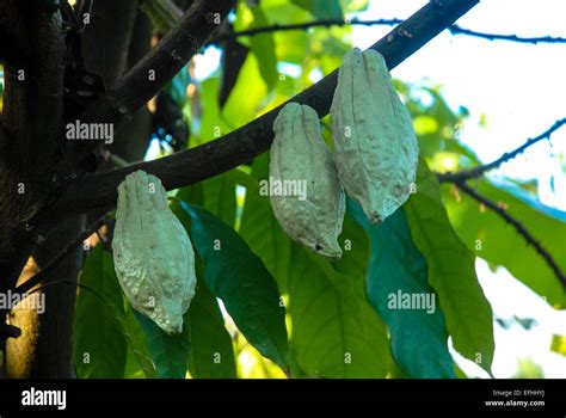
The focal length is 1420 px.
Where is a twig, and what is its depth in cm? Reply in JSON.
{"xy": [302, 28], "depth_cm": 206.0}
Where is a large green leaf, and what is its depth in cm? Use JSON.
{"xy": [318, 294], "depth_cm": 165.7}
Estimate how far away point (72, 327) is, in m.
1.694
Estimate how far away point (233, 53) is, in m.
2.363
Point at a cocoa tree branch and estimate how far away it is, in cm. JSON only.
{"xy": [59, 258], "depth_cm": 144.2}
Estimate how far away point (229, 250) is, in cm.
148.7
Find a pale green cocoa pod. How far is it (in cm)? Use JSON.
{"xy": [373, 136], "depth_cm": 119.4}
